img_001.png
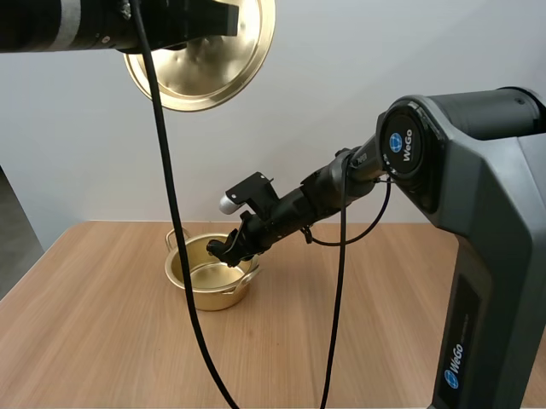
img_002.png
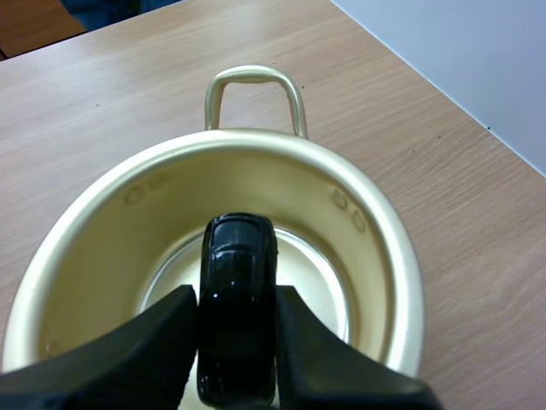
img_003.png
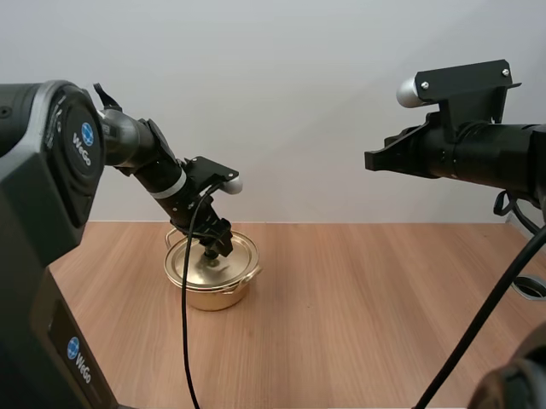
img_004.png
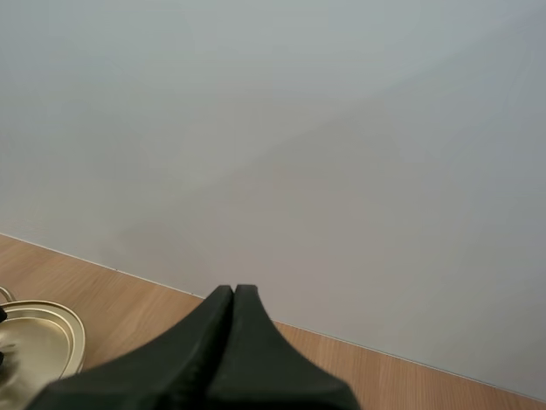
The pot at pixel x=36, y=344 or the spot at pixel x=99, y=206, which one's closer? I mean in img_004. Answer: That would be the pot at pixel x=36, y=344.
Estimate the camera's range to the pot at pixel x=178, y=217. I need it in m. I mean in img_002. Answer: Approximately 0.191 metres.
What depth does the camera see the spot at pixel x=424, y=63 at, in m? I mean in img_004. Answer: Roughly 0.281 metres from the viewpoint.
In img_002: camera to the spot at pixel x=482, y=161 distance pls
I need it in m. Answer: 0.234 metres or so.
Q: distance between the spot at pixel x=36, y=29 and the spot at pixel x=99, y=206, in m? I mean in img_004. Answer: Roughly 0.226 metres.
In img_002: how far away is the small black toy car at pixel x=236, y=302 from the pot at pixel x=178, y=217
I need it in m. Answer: Straight line: 0.094 metres.
